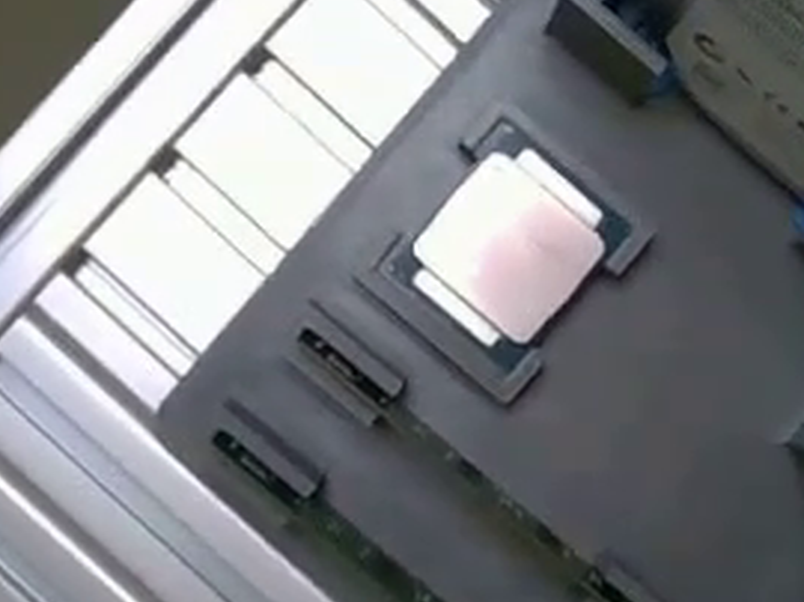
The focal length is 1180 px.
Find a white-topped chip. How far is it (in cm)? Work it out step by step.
Pixel: (510, 248)
Endpoints: (465, 302), (566, 180)
Span in pixels = sqrt((566 - 465)**2 + (302 - 180)**2) = 158 px
Actual span ~ 4.4 cm
Depth = focal length * actual span / span in pixels = 1180 * 4.4 / 158 = 32.9 cm
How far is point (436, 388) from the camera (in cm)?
33.6
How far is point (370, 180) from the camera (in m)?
0.34
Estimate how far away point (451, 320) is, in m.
0.33
